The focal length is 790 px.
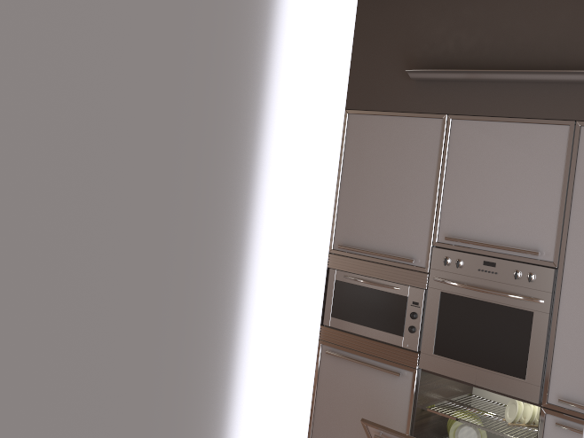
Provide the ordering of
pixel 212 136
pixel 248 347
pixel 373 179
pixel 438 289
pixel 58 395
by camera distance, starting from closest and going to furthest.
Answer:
pixel 58 395 → pixel 212 136 → pixel 248 347 → pixel 438 289 → pixel 373 179

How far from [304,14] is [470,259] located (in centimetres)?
309

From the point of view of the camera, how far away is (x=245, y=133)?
27.5 inches

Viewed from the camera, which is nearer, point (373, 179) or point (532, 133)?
point (532, 133)

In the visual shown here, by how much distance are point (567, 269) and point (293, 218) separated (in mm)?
2911

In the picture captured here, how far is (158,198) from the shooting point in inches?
24.9

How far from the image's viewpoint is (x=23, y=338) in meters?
0.55

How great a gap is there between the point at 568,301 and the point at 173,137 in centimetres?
310

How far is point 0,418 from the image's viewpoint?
548 mm

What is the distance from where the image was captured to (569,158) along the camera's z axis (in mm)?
3428

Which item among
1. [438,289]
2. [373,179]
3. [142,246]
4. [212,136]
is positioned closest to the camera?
[142,246]

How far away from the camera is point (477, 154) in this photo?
3.70m

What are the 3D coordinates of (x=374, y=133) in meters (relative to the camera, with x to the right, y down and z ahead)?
(0.42, -0.44, 4.06)

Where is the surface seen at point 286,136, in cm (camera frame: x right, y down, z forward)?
(-1, -8, 74)

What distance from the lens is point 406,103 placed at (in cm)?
393

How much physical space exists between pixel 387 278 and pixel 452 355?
1.60 feet

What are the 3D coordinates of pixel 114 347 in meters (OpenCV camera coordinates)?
(-0.14, 0.10, 0.62)

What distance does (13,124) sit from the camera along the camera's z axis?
1.71ft

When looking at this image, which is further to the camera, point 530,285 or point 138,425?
point 530,285

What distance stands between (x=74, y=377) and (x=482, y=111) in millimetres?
3312

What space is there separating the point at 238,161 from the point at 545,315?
3041mm

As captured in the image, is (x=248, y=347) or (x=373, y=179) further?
(x=373, y=179)

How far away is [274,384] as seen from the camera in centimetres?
79
